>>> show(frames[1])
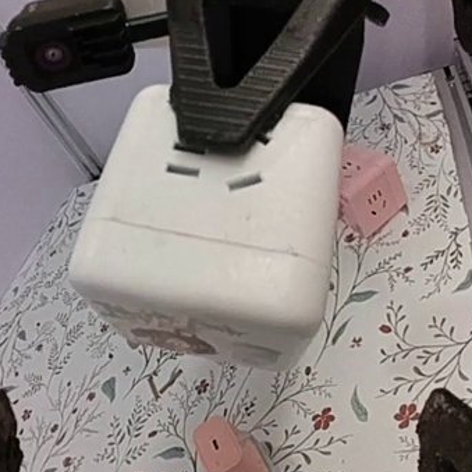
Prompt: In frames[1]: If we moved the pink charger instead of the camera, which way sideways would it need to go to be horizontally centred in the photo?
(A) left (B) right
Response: (A)

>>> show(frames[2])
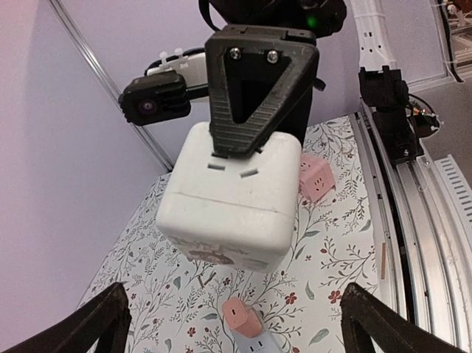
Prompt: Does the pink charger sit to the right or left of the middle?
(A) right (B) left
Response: (A)

